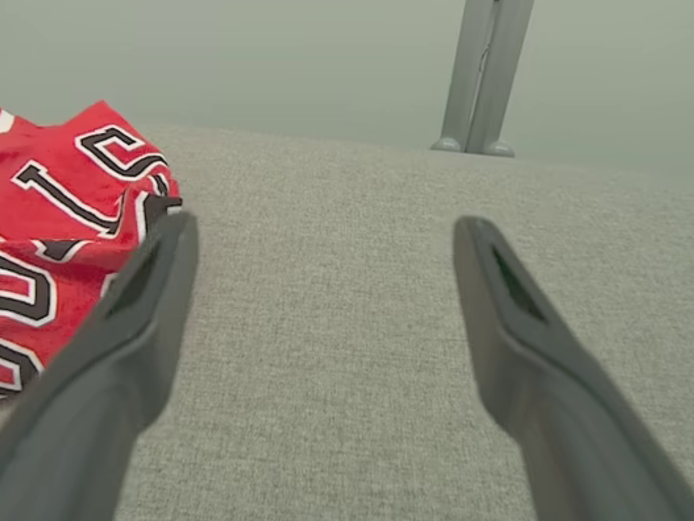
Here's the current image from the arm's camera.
### Tell me the distance from the viewpoint to the surface at (348, 120). A rough figure will do.
~78 centimeters

### For the surface at (489, 23) and the surface at (195, 161), which is farther from the camera?
The surface at (489, 23)

### What depth does the camera see the surface at (33, 271) at? A rough figure will do.
~24 centimeters

### Tell me how far into the scene the surface at (158, 102) sits, measured from the camera. A rough figure will do.
~76 centimeters

